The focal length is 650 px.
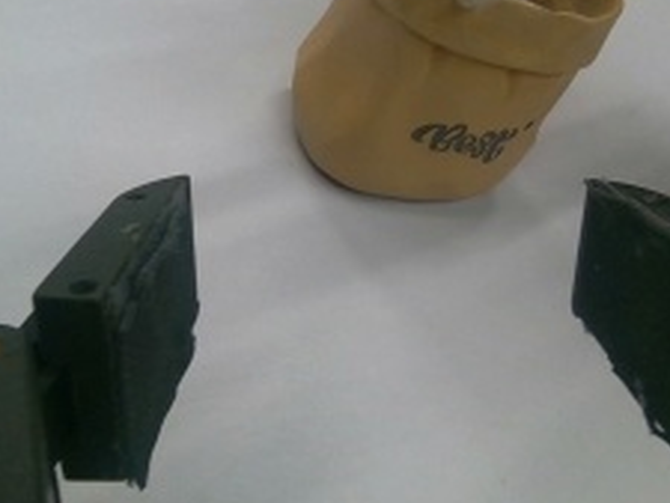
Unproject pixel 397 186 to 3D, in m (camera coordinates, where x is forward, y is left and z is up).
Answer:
(0.205, -0.020, 0.021)

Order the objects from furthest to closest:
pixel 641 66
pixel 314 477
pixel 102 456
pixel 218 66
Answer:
pixel 641 66 → pixel 218 66 → pixel 314 477 → pixel 102 456

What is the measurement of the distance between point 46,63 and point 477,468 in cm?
17.8

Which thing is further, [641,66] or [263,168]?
[641,66]

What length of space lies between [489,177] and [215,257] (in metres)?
0.095

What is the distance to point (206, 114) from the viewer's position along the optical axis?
215 mm

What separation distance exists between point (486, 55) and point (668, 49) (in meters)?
0.269

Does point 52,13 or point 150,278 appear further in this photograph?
point 52,13

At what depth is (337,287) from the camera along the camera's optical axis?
7.38 inches

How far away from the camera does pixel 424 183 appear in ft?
0.674

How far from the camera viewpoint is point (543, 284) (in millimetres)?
216

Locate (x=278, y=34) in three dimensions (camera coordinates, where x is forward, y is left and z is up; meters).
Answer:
(0.257, 0.023, 0.088)

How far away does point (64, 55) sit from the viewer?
0.687 feet

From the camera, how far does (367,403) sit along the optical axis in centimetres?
16.7

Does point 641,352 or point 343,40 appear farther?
point 343,40

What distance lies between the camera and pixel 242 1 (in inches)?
10.41

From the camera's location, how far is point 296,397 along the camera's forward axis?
161mm

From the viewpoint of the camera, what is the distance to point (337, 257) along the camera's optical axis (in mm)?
195

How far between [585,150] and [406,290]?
0.132 meters

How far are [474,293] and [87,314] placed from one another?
152mm

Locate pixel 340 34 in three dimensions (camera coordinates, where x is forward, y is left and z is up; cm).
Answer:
(19.1, -0.2, 6.5)

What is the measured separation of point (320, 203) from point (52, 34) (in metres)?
0.110

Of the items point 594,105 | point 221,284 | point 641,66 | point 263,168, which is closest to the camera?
point 221,284
